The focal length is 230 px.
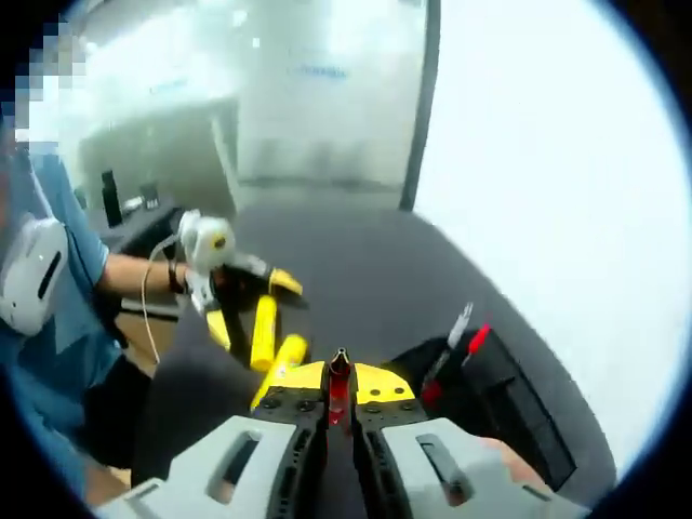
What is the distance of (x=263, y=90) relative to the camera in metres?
0.668

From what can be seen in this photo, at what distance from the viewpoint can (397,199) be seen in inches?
39.99

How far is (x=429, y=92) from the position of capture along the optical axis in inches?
28.30

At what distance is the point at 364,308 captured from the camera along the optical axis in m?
0.386

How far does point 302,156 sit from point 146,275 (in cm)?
73.3

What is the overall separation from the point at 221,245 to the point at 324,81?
30.65 inches

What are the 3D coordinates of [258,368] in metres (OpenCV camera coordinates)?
(-0.104, 0.133, 0.245)

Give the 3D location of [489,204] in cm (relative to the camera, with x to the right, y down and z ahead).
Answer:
(40.2, -15.0, 52.8)

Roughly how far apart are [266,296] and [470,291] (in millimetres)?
437

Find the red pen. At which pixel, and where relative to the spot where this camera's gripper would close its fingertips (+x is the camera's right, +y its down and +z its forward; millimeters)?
(340, 381), offset (-13, 9, -19)

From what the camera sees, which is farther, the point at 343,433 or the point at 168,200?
the point at 168,200

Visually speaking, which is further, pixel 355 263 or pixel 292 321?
pixel 355 263

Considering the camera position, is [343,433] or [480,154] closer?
[343,433]

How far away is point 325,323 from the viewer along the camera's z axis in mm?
342

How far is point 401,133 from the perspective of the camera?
2.779 ft

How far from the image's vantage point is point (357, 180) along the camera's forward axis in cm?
94.2

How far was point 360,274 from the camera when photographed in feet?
1.572

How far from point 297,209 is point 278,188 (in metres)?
0.204

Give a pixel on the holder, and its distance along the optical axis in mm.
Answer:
[508,406], 136 mm
